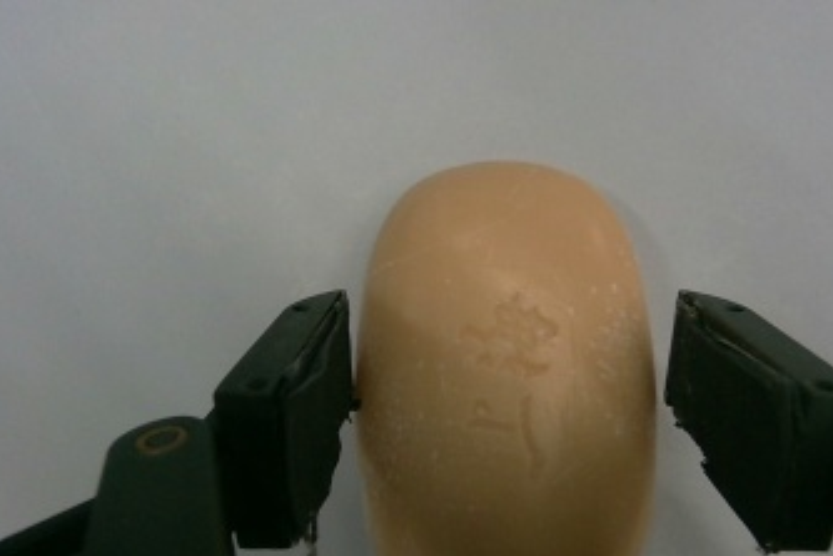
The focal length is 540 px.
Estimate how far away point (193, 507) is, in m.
0.05
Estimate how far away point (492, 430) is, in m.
0.08
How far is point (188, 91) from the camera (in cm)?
13.7
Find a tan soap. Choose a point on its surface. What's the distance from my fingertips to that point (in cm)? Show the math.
Where the fingertips would meet: at (508, 330), depth ≈ 11.2 cm
Tan soap: at (505, 367), depth ≈ 7.6 cm
Ahead = object depth − fingertip depth = 7.6 − 11.2 = -3.6 cm
Right of the fingertips ≈ -0.3 cm
Down from the fingertips ≈ 0.3 cm
Straight-line distance = √(ahead² + right² + down²) = √((-3.6)² + (-0.3)² + 0.3²) = 3.6 cm
